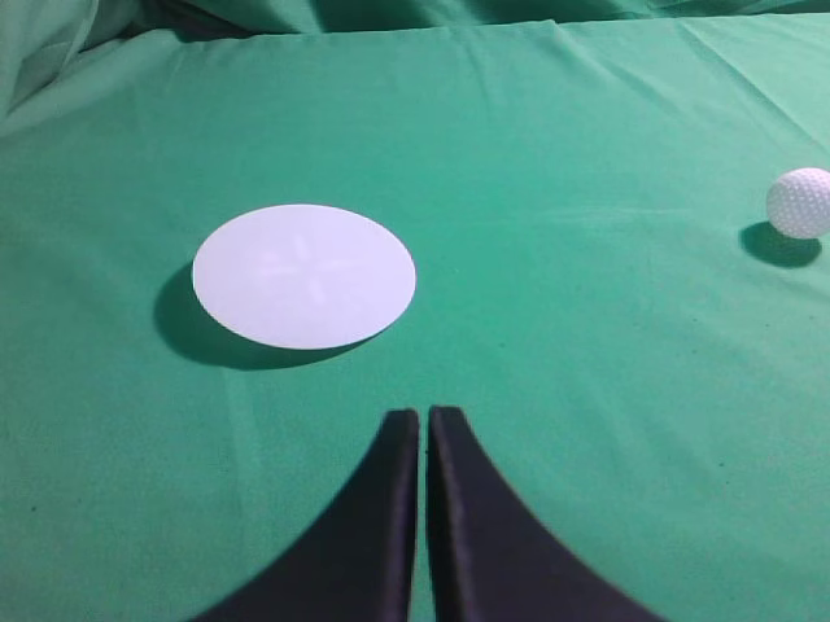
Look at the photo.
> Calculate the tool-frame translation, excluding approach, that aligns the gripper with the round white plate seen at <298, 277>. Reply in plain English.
Aligning the claw with the round white plate seen at <298, 277> in gripper coordinates takes 6.5 centimetres left and 4.2 centimetres down.
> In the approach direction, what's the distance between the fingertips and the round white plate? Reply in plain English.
Ignoring sideways offset, the round white plate is ahead of the fingertips along the approach axis by 21.5 centimetres.
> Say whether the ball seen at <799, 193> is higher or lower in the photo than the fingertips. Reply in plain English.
In the photo, the ball seen at <799, 193> appears higher than the fingertips.
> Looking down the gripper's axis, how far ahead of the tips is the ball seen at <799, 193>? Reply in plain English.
Along where the gripper points, the separation between its tips and the ball seen at <799, 193> is 24.0 centimetres.
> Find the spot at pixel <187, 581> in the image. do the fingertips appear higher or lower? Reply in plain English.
The fingertips are higher in the image.
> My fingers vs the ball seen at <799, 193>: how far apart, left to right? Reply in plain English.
To line the gripper up with the ball seen at <799, 193>, it needs to move 20.2 centimetres right.
